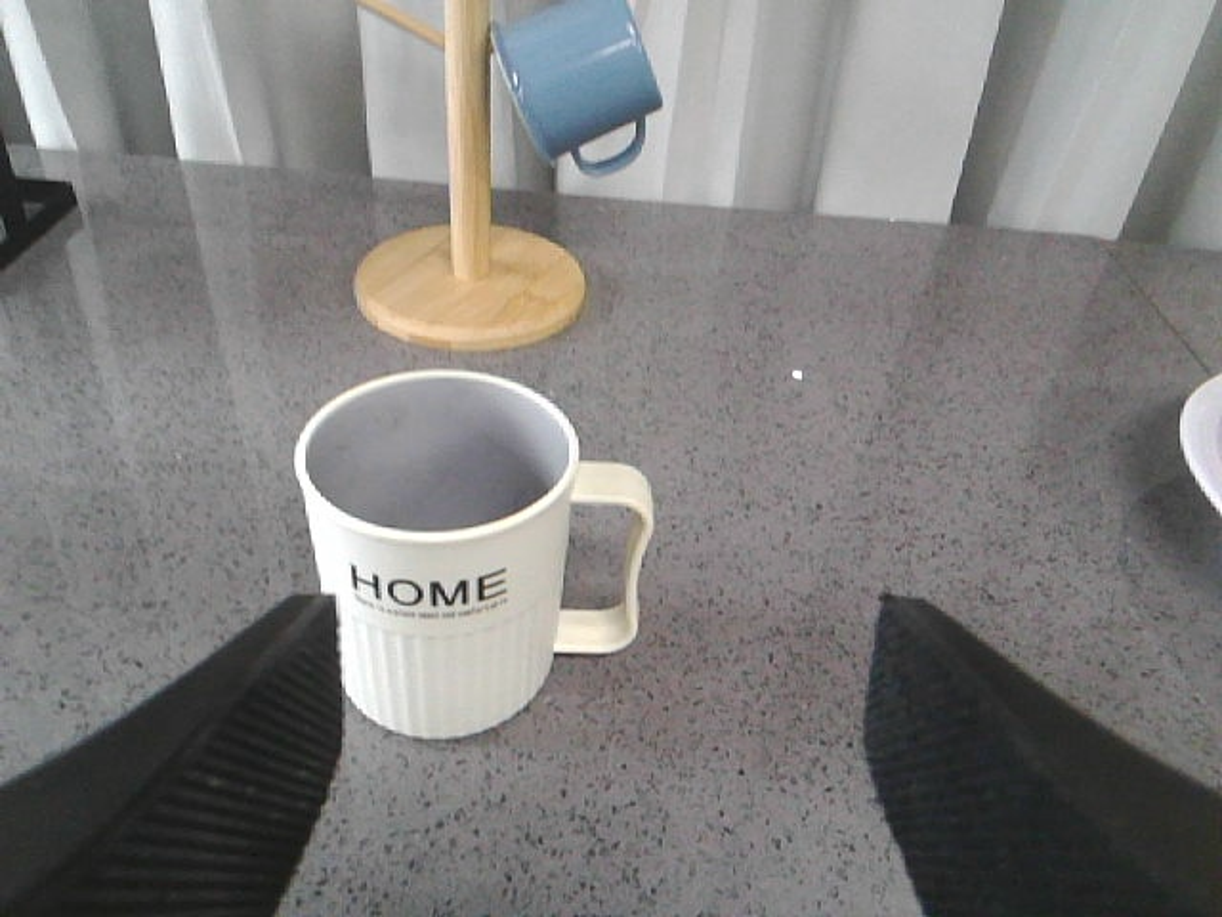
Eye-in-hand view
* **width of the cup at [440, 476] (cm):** 10.1
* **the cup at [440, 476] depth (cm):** 33.6
